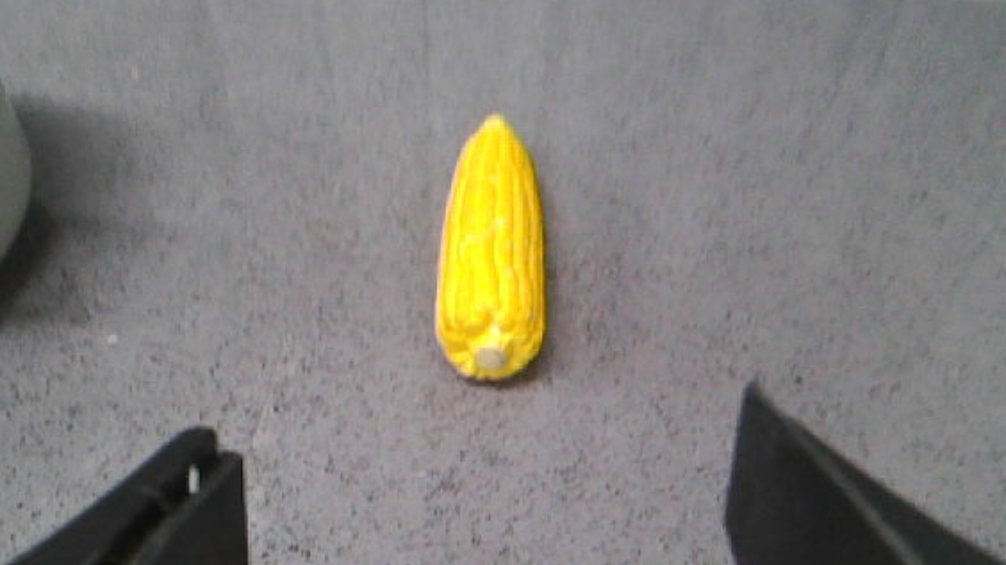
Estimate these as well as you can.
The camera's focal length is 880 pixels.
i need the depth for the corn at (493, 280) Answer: ~37.8 centimeters
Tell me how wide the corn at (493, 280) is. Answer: ~4.7 centimeters
